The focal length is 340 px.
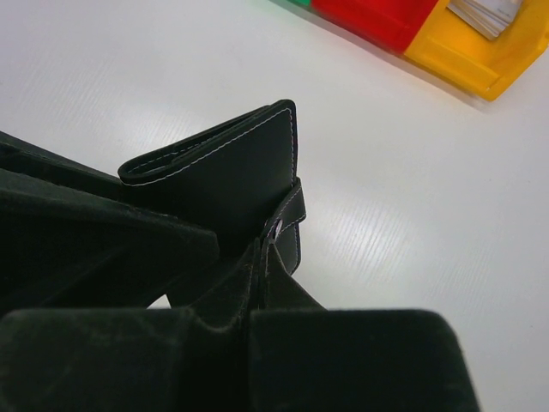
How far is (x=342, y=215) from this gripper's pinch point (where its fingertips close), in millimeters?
260

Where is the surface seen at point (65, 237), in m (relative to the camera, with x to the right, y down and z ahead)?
(-0.052, 0.007, 0.083)

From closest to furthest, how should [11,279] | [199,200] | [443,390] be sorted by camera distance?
[443,390], [11,279], [199,200]

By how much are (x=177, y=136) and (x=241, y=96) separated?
88mm

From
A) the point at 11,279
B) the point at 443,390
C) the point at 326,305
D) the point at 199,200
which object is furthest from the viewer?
the point at 326,305

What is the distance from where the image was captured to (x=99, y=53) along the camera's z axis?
0.385 m

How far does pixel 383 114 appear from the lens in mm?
406

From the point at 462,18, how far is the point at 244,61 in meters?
0.278

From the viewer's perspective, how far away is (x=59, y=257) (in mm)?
84

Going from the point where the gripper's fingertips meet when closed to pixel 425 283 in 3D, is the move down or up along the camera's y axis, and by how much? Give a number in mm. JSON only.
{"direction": "down", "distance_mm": 70}

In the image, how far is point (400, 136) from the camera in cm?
40.6

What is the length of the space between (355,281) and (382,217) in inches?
3.19

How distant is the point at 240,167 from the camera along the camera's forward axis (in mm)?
119

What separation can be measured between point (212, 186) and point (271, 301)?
0.046 metres

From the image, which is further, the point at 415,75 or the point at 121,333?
the point at 415,75

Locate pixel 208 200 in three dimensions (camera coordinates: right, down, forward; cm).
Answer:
(-2.3, -0.3, 11.5)

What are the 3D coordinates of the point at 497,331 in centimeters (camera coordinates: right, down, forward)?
(26.7, 14.9, 40.1)

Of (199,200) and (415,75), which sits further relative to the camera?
(415,75)

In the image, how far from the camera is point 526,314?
1.329 feet

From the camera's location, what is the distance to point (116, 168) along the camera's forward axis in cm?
37.9

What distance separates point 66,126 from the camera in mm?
377

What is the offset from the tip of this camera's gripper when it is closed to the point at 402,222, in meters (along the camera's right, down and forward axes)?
(0.156, -0.002, 0.251)

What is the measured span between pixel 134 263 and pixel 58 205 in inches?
1.21

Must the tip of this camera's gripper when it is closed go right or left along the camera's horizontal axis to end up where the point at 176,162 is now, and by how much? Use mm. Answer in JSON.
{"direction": "left", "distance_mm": 25}

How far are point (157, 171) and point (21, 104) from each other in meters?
0.387

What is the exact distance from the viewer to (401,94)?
0.410 metres

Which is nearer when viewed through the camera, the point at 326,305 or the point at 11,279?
the point at 11,279
